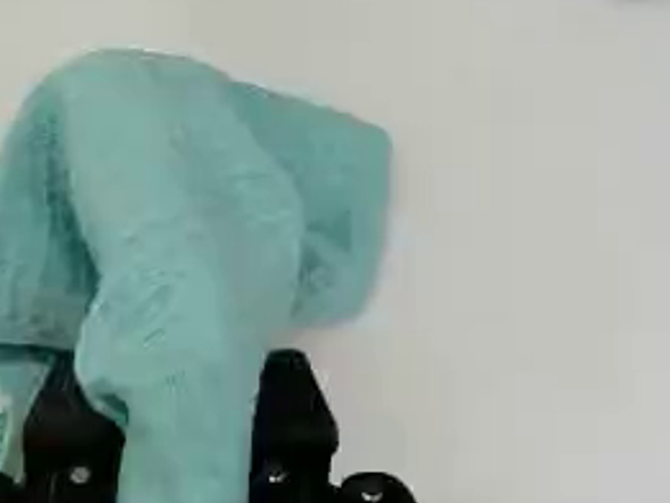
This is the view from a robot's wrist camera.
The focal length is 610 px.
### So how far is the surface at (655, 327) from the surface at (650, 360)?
0.012 m

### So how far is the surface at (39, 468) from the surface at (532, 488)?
0.152 m

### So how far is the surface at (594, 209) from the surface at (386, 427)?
0.113 m

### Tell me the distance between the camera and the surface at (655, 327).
0.238 m

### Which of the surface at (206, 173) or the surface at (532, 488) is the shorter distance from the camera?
the surface at (206, 173)

